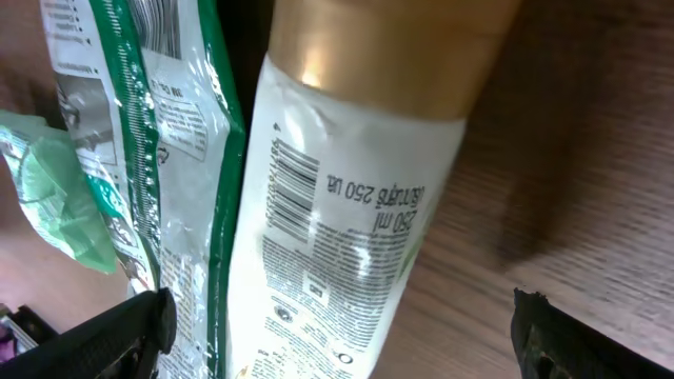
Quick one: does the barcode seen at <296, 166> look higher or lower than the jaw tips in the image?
higher
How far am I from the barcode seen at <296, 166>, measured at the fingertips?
45 mm
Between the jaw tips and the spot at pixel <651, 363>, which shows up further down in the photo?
the spot at pixel <651, 363>
